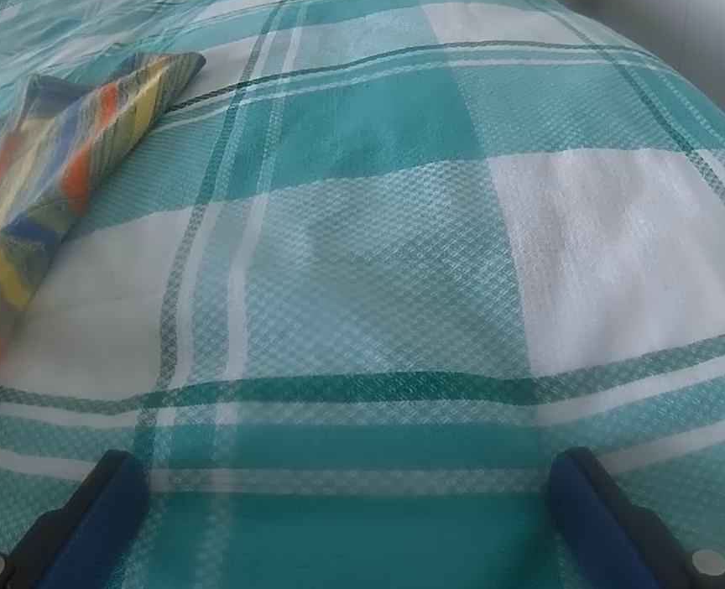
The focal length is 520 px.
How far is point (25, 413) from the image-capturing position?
0.123 m

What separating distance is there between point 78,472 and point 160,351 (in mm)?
39

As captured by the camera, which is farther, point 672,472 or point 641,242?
point 641,242

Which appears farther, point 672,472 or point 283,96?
point 283,96

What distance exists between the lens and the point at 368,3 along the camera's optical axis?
31.8cm

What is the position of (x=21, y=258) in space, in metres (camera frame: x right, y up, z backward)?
(-0.125, 0.014, -0.162)

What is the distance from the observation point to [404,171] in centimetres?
16.6

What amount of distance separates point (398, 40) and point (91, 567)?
0.262 metres

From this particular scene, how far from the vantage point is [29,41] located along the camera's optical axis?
0.754 metres

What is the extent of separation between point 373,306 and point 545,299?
0.139ft

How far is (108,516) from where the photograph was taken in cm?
8.1

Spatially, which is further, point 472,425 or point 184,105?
point 184,105

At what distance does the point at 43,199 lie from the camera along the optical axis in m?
0.181

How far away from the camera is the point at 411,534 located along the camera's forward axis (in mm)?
88

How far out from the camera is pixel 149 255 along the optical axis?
0.532 ft

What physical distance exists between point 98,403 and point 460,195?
0.390ft

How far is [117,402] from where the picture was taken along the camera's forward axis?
122 mm

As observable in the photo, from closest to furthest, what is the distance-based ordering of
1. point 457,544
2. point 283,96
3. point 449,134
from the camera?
point 457,544
point 449,134
point 283,96

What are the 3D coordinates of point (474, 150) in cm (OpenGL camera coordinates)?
(3.8, 4.8, -16.9)

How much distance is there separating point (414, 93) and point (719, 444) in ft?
0.559

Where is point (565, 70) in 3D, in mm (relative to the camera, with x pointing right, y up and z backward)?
(91, 100, -205)

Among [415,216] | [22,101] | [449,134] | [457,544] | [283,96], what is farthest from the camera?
[22,101]

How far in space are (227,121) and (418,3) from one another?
0.171m
